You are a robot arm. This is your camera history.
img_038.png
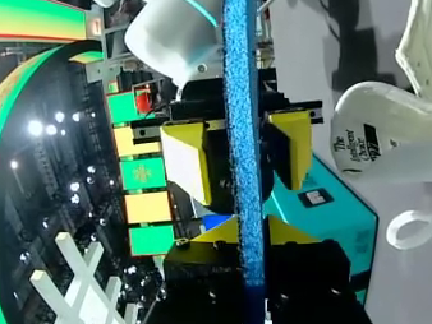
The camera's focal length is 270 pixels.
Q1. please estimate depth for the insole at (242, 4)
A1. roughly 0.06 m

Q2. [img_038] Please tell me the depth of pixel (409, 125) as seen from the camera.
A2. roughly 0.11 m

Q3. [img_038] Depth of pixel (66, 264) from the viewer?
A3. roughly 5.37 m

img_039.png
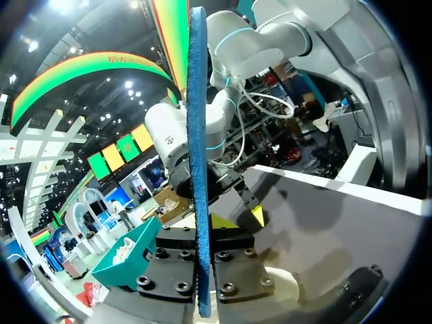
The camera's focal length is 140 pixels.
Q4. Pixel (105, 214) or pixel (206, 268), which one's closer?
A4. pixel (206, 268)

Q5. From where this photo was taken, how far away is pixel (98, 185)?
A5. roughly 5.69 m

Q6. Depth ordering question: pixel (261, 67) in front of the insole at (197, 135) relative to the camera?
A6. no

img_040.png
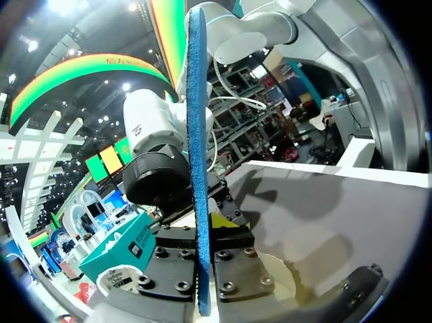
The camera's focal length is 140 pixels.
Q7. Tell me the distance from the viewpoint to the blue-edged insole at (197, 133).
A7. roughly 0.06 m

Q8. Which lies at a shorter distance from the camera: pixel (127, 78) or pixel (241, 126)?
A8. pixel (241, 126)

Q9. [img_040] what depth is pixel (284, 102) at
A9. roughly 4.34 m

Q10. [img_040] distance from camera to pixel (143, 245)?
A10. roughly 0.44 m

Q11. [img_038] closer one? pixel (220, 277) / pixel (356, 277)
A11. pixel (220, 277)

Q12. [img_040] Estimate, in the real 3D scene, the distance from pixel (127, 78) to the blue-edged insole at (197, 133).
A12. roughly 5.75 m

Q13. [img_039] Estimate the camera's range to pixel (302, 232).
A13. roughly 0.25 m

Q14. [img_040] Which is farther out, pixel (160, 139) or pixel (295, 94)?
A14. pixel (295, 94)

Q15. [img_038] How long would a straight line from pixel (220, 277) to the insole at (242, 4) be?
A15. roughly 0.08 m

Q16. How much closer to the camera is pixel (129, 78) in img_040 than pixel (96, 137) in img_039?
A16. 1.52 m

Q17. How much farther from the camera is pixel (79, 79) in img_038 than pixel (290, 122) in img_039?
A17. 3.98 m

